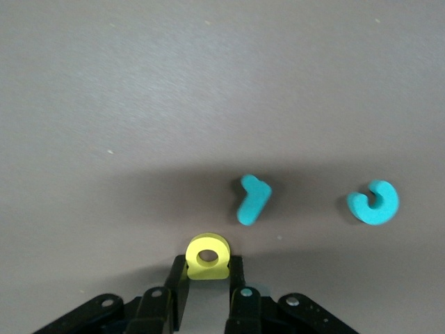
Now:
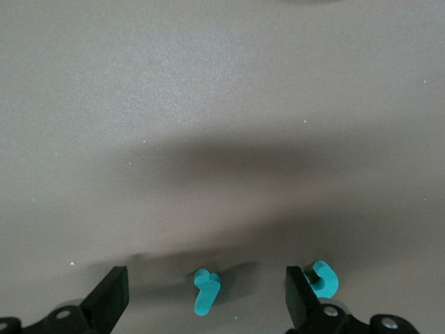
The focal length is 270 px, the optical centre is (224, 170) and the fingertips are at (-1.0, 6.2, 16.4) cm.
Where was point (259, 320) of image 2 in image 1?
[304, 246]
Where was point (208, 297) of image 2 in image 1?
[255, 203]
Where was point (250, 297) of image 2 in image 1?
[299, 217]
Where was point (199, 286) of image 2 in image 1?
[246, 188]
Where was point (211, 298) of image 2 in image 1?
[259, 204]
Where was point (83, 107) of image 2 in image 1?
out of view
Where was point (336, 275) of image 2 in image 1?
[397, 194]
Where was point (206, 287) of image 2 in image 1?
[255, 190]
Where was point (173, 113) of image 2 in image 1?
out of view
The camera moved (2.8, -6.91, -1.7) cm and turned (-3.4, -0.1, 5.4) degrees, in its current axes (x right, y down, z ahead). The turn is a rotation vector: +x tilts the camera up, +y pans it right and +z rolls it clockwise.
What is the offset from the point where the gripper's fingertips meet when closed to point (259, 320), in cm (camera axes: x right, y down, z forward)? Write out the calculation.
Same point in image 1: (304, 246)
Lens distortion: small
Without the rotation = (304, 246) rotated by (3.4, 0.1, -5.4) degrees = (309, 221)
Shift in y = 221 − 320 = -99 px
Pixels from centre = 221 − 170 = 51 px
Depth = (focal length × move down − pixels from centre × move ahead) ÷ shift = (270 × (-6.91) − 51 × (-1.7)) ÷ (-99) = (-1865.7 − (-86.7)) ÷ (-99) = -1779 ÷ (-99) = 18.0 cm
Right of the camera = (x − centre x) × depth ÷ focal length = (259 − 224) × 18.0 ÷ 270 = 2.3 cm
Down from the camera = (y − centre y) × depth ÷ focal length = (320 − 170) × 18.0 ÷ 270 = 10.0 cm
From the fingertips = (right, down, depth) − fingertips = (2.3, 10.0, 18.0) − (-1.0, 6.2, 16.4) = (3.3, 3.8, 1.6) cm
Is that point where the fingertips would close? no
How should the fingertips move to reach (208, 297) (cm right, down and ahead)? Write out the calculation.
Same point in image 1: (255, 203)
Lens distortion: small
Without the rotation = (255, 203) rotated by (3.4, 0.1, -5.4) degrees = (258, 184)
Shift in y = 184 − 297 = -113 px
Pixels from centre = 184 − 170 = 14 px
Depth = (focal length × move down − pixels from centre × move ahead) ÷ shift = (270 × (-6.91) − 14 × (-1.7)) ÷ (-113) = (-1865.7 − (-23.8)) ÷ (-113) = -1841.9 ÷ (-113) = 16.3 cm
Right of the camera = (x − centre x) × depth ÷ focal length = (208 − 224) × 16.3 ÷ 270 = -1.0 cm
Down from the camera = (y − centre y) × depth ÷ focal length = (297 − 170) × 16.3 ÷ 270 = 7.7 cm
From the fingertips = (right, down, depth) − fingertips = (-1.0, 7.7, 16.3) − (-1.0, 6.2, 16.4) = (0.0, 1.5, -0.1) cm
Is that point where the fingertips would close? maybe
